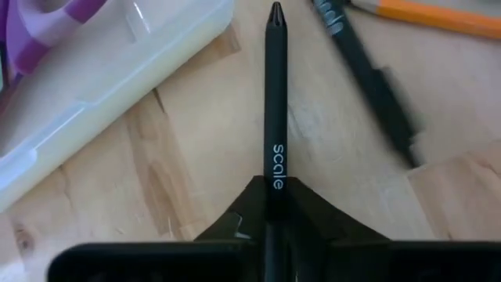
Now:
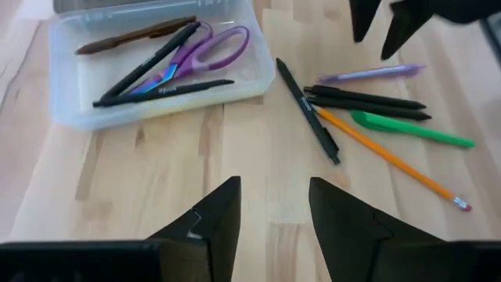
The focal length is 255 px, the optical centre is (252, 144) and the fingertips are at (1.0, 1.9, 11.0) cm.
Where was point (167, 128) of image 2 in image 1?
[67, 195]
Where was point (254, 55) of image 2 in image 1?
out of view
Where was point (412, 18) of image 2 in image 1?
out of view
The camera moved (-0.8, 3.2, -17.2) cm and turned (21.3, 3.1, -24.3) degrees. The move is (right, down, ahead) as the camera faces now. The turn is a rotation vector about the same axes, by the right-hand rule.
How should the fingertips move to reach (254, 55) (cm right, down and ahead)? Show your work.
In image 1: out of view, so can't triangulate
Estimated depth ≈ 28.6 cm
Right of the camera = (x − centre x) × depth ÷ focal length = (254 − 252) × 28.6 ÷ 255 = 0.2 cm
Down from the camera = (y − centre y) × depth ÷ focal length = (55 − 144) × 28.6 ÷ 255 = -10.0 cm
Offset = (right, down, depth) − fingertips = (0.2, -10.0, 28.6) − (1.0, 1.9, 11.0) = (-0.8, -11.9, 17.6) cm
Between the fingers? no
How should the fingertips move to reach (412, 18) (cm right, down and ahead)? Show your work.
In image 1: out of view, so can't triangulate
Estimated depth ≈ 22.5 cm
Right of the camera ≈ 14.4 cm
Down from the camera ≈ -11.3 cm
Offset = (right, down, depth) − fingertips = (14.4, -11.3, 22.5) − (1.0, 1.9, 11.0) = (13.4, -13.2, 11.5) cm
Between the fingers? no
